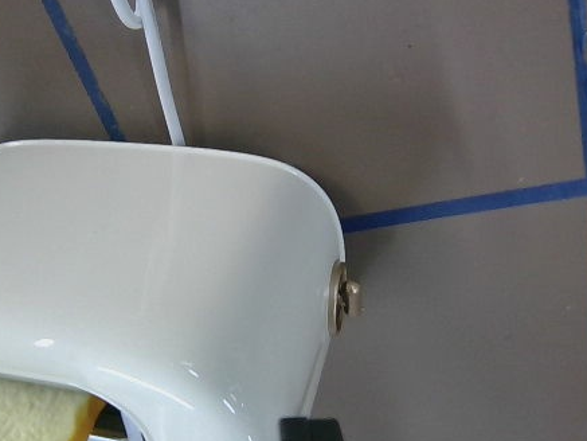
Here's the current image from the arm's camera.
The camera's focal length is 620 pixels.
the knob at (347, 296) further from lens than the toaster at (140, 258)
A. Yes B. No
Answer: A
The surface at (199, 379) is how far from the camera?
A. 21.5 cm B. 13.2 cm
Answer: A
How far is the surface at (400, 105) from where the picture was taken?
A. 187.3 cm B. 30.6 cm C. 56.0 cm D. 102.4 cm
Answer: B
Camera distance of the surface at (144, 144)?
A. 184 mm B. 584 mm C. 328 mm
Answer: C
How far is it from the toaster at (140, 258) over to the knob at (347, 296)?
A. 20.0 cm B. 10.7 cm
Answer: B
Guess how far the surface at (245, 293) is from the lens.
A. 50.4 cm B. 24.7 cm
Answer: B
